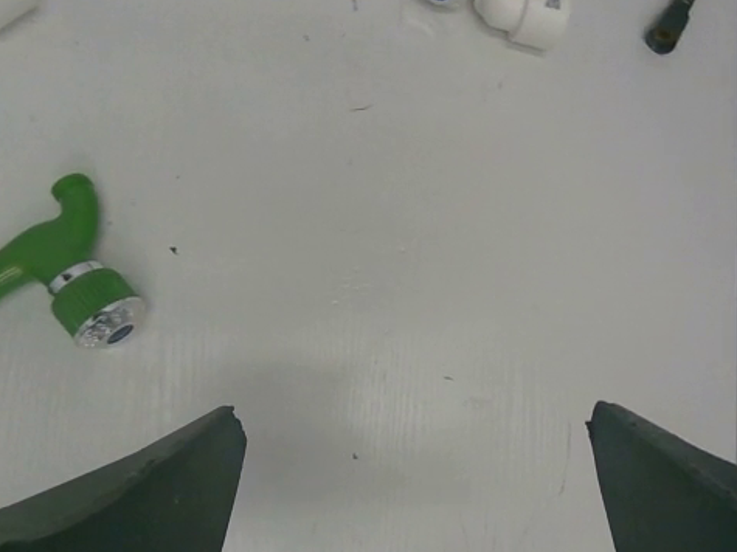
To avoid a collision with the green faucet located at (25, 267), should the gripper sidestep left or right?
Answer: right
Looking at the picture, are the fingertips to the right or to the left of the white fitting located at (526, 8)?
Answer: left
With the white fitting located at (526, 8) as the fixed target, is the green faucet located at (25, 267) moved down or up in the image?
Answer: up
fingertips short of the green faucet located at (25, 267) after moving the gripper 200 mm forward? Return a boolean.
Answer: false
